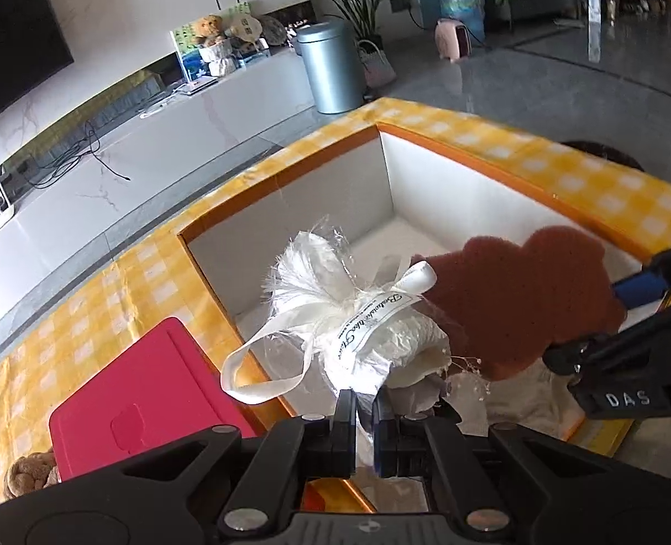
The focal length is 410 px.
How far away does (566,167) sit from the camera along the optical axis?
16.96 inches

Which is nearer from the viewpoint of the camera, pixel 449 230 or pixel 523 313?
pixel 523 313

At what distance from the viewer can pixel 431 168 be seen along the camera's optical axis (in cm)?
34.5

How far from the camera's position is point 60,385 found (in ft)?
1.239

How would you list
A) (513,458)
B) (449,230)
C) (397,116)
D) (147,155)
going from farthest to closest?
(147,155)
(397,116)
(449,230)
(513,458)

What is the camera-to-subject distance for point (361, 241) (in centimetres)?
41.2

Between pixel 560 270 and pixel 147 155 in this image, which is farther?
pixel 147 155

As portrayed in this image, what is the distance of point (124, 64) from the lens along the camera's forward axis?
1.466 m

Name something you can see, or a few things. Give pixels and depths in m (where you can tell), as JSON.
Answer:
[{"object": "red flat box", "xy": [140, 401], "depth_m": 0.188}, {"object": "grey bin", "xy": [329, 70], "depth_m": 1.603}, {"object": "small brown plush", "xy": [25, 476]}, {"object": "open orange-rimmed white box", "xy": [277, 175], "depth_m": 0.340}, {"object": "sponge", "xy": [520, 292], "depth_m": 0.203}]

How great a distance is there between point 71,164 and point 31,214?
0.856ft

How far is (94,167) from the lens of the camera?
54.92 inches

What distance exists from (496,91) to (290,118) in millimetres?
937

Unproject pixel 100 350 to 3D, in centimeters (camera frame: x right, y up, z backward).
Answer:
(-26.2, -8.1, -39.9)

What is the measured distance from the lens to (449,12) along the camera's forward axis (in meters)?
2.117

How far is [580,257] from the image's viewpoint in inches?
8.09

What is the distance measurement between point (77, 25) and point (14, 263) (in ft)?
3.311

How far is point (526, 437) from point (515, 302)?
135mm

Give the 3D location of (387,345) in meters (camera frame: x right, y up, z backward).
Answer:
(0.017, -0.024, -0.132)
